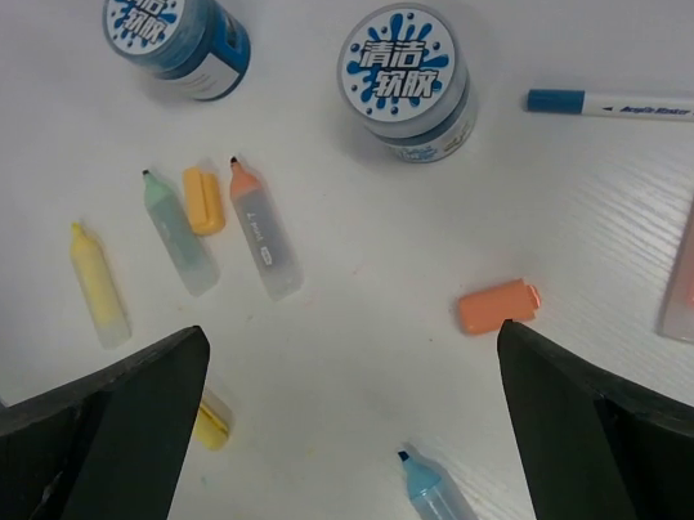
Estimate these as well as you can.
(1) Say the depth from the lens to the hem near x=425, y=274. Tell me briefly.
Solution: This photo doesn't show any hem.
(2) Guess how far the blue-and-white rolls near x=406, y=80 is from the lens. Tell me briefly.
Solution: That's 24.8 cm.
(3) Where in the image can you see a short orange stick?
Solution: x=498, y=305
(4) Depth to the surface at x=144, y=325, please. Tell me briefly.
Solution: Roughly 37.6 cm from the viewpoint.
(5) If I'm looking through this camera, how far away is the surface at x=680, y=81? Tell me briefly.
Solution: Roughly 26.6 cm from the viewpoint.
